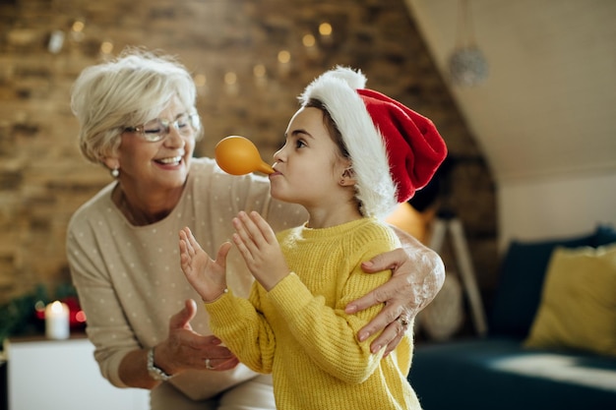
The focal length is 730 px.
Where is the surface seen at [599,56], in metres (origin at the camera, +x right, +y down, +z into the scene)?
(1.64, -0.83, 4.12)

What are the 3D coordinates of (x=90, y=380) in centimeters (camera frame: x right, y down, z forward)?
(-97, 78, 327)

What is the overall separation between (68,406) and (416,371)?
69.4 inches

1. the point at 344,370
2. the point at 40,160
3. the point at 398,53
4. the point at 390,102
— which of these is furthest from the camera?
the point at 398,53

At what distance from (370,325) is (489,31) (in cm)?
371

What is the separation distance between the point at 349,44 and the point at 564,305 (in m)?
2.24

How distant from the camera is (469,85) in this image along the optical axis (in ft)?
14.1

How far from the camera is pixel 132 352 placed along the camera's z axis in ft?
6.17

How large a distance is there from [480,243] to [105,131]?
3.89 meters

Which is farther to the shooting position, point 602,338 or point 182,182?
point 602,338

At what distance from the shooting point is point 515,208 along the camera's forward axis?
17.1ft

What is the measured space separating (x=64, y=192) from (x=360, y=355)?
3202 millimetres

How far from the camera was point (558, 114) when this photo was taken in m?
4.60

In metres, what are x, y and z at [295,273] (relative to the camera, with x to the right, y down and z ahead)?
(-0.02, 0.13, 1.34)

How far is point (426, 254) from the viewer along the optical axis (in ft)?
4.93

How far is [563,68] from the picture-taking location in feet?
14.3

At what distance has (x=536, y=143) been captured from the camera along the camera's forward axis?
15.9 ft

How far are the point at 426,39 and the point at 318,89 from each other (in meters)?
3.94

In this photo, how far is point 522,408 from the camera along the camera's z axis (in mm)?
3197

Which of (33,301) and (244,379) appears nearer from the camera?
(244,379)

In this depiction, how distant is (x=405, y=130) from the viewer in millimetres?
1471

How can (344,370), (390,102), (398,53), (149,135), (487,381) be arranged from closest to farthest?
(344,370)
(390,102)
(149,135)
(487,381)
(398,53)

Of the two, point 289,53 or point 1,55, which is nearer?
point 1,55
